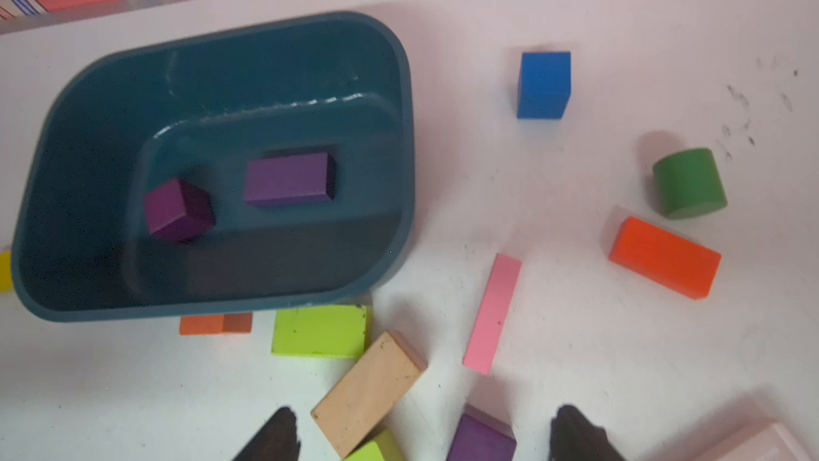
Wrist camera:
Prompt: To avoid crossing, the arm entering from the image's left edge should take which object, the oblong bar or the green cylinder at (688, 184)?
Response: the oblong bar

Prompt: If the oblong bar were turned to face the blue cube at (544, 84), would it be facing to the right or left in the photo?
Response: right

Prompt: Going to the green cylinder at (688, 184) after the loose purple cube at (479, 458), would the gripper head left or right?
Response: right

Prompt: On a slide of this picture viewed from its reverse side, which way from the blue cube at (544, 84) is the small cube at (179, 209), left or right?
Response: right

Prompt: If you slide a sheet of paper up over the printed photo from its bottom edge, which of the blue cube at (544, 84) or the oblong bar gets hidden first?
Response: the oblong bar

